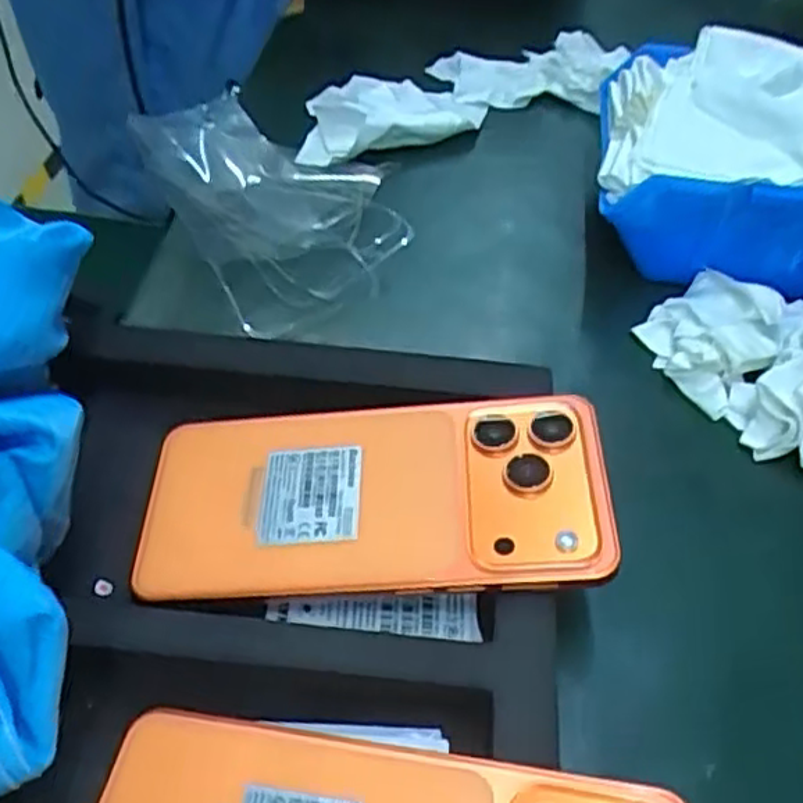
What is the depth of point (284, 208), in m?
0.425
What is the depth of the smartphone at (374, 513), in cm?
29.3
